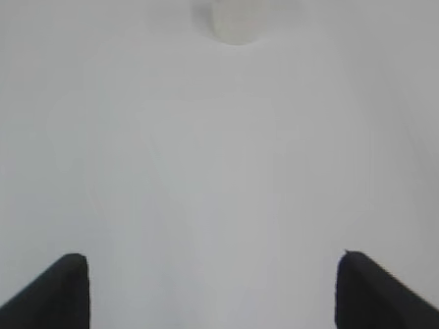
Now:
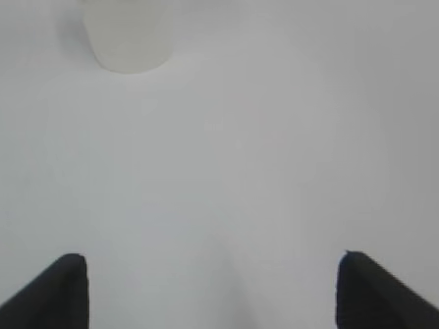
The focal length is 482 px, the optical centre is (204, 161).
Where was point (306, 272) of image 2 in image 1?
[308, 158]
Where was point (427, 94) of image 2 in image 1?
[398, 84]
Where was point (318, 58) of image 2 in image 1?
[343, 52]
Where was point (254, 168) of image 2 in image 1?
[293, 108]
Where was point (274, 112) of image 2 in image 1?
[310, 80]
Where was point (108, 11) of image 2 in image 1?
[229, 10]
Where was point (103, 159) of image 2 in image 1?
[215, 90]
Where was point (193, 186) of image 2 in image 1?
[260, 111]
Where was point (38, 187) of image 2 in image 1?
[182, 99]
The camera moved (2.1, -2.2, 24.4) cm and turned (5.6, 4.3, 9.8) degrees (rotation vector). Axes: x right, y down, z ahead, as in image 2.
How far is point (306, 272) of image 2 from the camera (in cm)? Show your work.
In image 1: (308, 158)
Lens distortion: small
With the camera's turn undone = (308, 158) rotated by (-5.6, -4.3, -9.8) degrees = (273, 190)
Parallax in y = 190 − 272 = -82 px
Pixels from centre = 190 − 161 = 29 px
Depth = (focal length × move down − pixels from centre × move ahead) ÷ parallax = (482 × (-2.2) − 29 × 24.4) ÷ (-82) = (-1060.4 − 707.6) ÷ (-82) = -1768 ÷ (-82) = 21.6 cm
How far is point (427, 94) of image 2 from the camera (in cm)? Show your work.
In image 1: (398, 84)
Lens distortion: small
With the camera's turn undone = (398, 84) rotated by (-5.6, -4.3, -9.8) degrees = (344, 105)
Parallax in x = 344 − 427 = -83 px
Pixels from centre = 344 − 204 = 140 px
Depth = (focal length × move right − pixels from centre × move ahead) ÷ parallax = (482 × 2.1 − 140 × 24.4) ÷ (-83) = (1012.2 − 3416) ÷ (-83) = -2403.8 ÷ (-83) = 29.0 cm
